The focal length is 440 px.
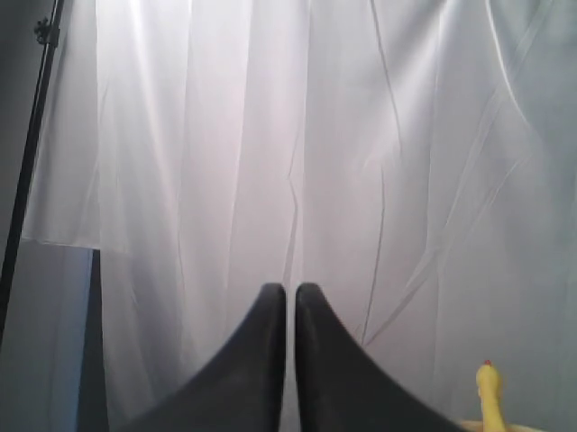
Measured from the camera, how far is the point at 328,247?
864 mm

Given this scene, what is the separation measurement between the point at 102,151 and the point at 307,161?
0.42 meters

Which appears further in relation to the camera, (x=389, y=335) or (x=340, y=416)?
(x=389, y=335)

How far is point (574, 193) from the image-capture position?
854 millimetres

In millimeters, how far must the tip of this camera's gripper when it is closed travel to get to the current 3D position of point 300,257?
752

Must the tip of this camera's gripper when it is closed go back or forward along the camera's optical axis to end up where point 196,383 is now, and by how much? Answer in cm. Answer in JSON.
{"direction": "back", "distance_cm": 4.8}

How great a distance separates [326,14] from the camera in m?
0.86

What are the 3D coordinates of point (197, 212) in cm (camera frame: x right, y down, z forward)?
(-17.7, 3.5, 87.5)

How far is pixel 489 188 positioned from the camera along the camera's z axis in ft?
2.83

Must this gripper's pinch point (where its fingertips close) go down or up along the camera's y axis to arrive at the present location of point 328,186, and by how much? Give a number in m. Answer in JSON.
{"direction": "up", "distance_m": 0.049}

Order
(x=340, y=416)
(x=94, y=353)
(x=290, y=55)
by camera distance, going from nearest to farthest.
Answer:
(x=340, y=416) < (x=290, y=55) < (x=94, y=353)

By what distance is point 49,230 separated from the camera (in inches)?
35.61

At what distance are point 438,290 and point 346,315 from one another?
18.4 centimetres

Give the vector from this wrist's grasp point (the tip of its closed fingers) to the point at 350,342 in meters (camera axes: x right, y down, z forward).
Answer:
(0.010, -0.004, -0.035)

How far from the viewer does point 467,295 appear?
33.90 inches

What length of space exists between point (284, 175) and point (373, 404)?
2.636 feet

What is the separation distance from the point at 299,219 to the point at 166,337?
37.0cm

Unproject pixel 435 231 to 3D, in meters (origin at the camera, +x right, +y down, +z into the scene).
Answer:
(0.289, 0.071, 0.865)

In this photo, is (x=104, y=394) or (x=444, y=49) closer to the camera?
(x=444, y=49)

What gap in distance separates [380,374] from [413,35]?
88.8 centimetres

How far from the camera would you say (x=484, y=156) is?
86.3 centimetres

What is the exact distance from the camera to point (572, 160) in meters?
0.85

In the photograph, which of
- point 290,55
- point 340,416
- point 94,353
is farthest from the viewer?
point 94,353

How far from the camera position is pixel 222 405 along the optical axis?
0.210 feet

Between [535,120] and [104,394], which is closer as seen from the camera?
[535,120]

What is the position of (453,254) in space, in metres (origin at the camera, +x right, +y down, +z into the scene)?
(0.323, 0.114, 0.864)

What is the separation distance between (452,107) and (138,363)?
0.83 metres
